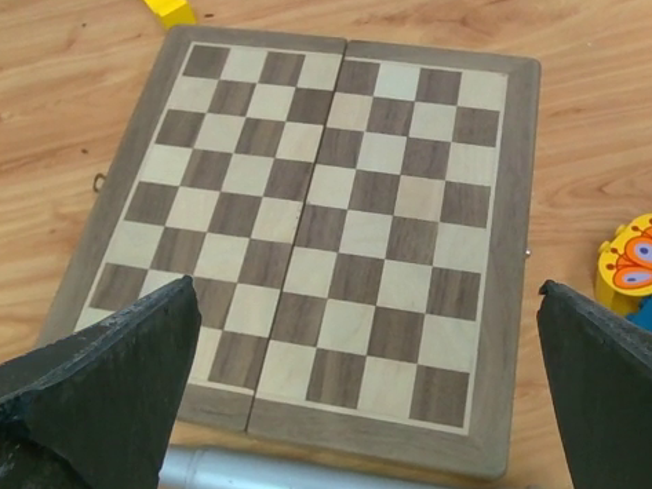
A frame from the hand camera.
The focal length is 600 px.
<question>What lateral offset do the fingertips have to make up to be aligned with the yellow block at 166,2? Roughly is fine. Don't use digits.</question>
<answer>left by seventeen centimetres</answer>
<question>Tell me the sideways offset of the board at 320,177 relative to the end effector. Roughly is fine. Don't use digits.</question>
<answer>left by three centimetres</answer>
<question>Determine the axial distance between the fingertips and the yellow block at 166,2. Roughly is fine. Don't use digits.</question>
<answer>thirty-seven centimetres</answer>
